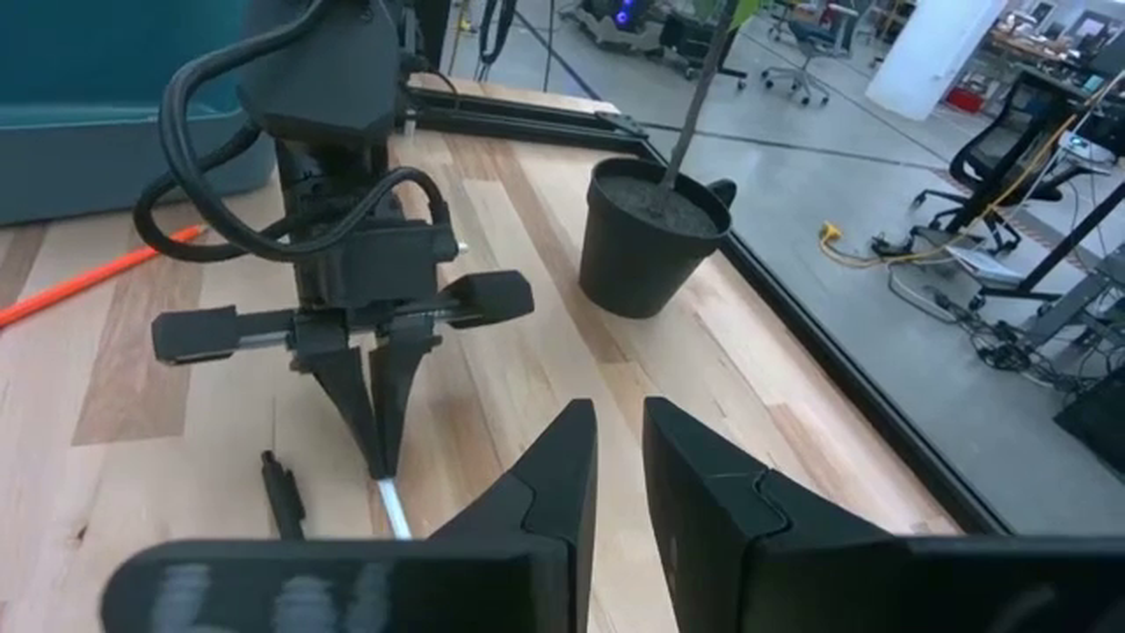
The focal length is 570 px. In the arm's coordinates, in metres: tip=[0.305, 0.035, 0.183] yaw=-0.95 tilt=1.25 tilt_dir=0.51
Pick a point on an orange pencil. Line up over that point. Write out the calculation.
Orange pencil: pixel (92, 278)
Going straight down, the gripper lands: below the image
Error right in the image: about -0.252 m
Error up in the image: about 0.215 m
Image right, in the arm's axes = (cos(yaw), sin(yaw)) = (cos(-0.95), sin(-0.95)) = (0.582, -0.813)
Image up, in the arm's axes = (-sin(yaw), cos(yaw)) = (0.813, 0.582)
Move = error right * image right + error up * image up = -0.252 * (0.582, -0.813) + 0.215 * (0.813, 0.582) = (0.028, 0.330) m
Goal = tip + move = (0.305, 0.035) + (0.028, 0.330) = (0.333, 0.365) m
Length of the move = sqrt(0.028^2 + 0.330^2) = 0.331 m
Lined up already (within 0.02 m)? 0.331 >= 0.02, so no
